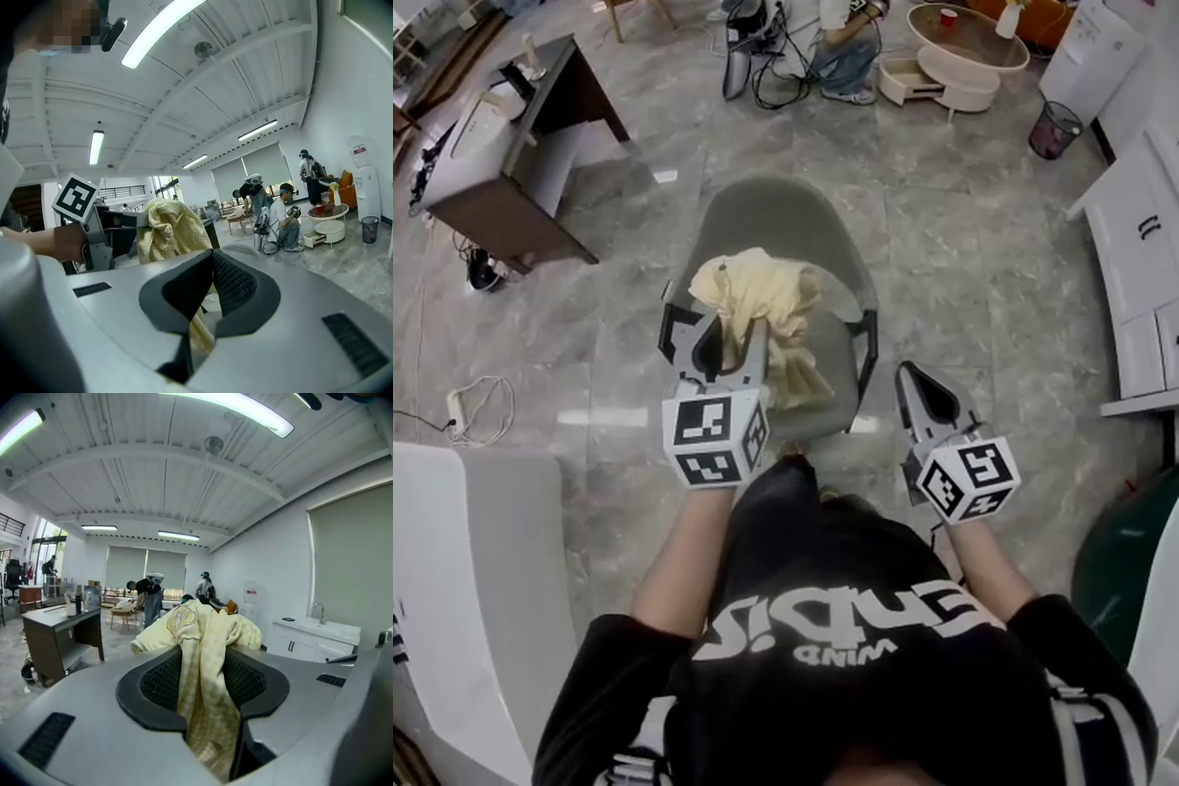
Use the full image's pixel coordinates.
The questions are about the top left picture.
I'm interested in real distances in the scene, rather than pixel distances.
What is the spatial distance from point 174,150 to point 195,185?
218.3 cm

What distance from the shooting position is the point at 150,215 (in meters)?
0.21

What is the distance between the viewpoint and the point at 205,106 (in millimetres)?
1995

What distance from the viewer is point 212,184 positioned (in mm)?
5035

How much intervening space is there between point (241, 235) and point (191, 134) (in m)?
2.90

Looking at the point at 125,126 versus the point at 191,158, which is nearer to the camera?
the point at 125,126

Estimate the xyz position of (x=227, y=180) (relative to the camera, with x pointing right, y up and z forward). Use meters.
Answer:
(1.301, 0.669, 4.733)

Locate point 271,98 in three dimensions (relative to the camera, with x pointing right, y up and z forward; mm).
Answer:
(1623, 2256, 1799)

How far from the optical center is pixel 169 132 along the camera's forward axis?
262.9cm

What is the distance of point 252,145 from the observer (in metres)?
3.92

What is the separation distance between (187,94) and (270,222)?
2.48m

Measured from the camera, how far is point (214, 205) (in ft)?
16.36

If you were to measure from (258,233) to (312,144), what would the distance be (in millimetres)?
3648

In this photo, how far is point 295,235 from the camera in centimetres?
116.2

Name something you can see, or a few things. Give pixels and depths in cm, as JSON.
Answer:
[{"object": "garment", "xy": [167, 228], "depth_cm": 20.6}]

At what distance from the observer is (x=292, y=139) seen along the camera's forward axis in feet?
9.78

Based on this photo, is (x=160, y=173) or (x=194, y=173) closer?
(x=160, y=173)
